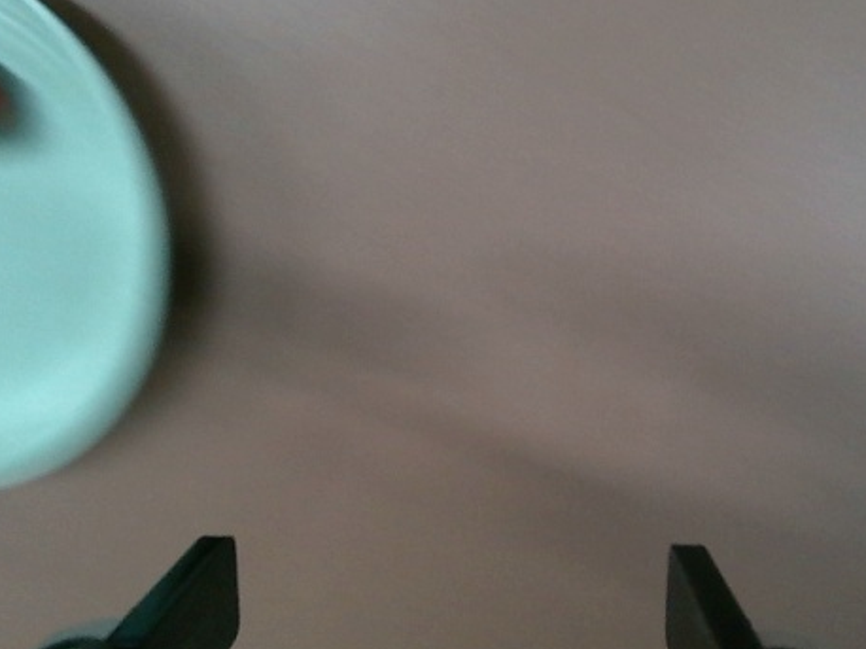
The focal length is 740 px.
Horizontally, the plate at (19, 337) is offset from the gripper to the left.
The distance from the camera to the plate at (19, 337) is 0.28 m.
